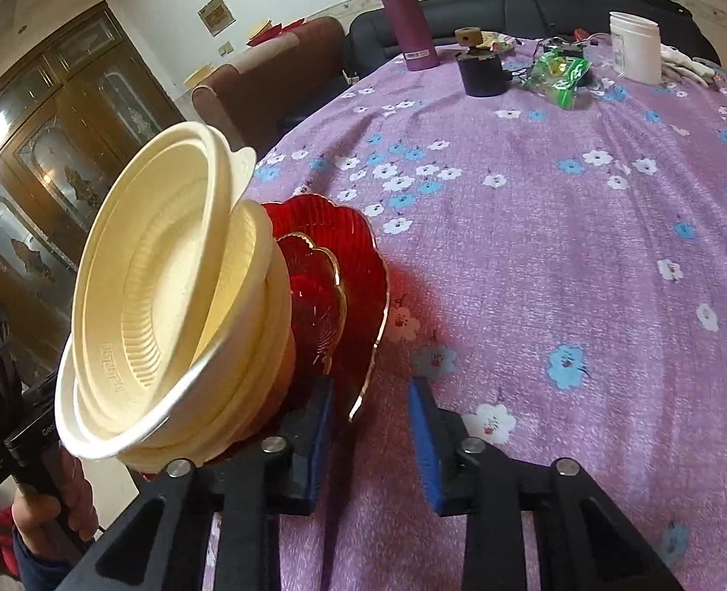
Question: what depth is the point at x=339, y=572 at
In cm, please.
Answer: 10.1 cm or so.

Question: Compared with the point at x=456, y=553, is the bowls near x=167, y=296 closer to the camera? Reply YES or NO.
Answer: NO

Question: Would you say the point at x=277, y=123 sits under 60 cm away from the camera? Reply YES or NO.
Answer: NO

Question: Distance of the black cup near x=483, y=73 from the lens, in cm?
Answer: I'd say 29.8 cm.

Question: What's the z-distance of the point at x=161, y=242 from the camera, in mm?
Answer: 167 mm or so.

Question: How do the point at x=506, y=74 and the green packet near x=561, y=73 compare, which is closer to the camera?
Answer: The green packet near x=561, y=73.

